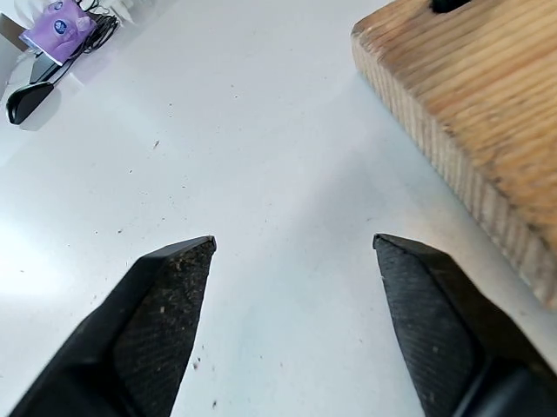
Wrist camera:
**Question:** Please compute the straight-line distance between the surface at x=337, y=171 and the surface at x=275, y=293. [centimeters] Round it.
**Answer:** 7 cm

**Question:** Please compute the straight-line distance between the surface at x=377, y=180 and the surface at x=447, y=142. [centimeters] Round it.
**Answer:** 3 cm

**Question:** Please compute the straight-line distance between the surface at x=177, y=195 and the surface at x=513, y=19. [centimeters] Round it.
**Answer:** 21 cm

**Question:** Okay, the surface at x=377, y=180 versus the surface at x=447, y=142: which one's closer to the camera?
**Answer:** The surface at x=447, y=142

**Question:** Of the two, the surface at x=337, y=171 and the surface at x=275, y=293, which one is farther back?
**Answer:** The surface at x=337, y=171

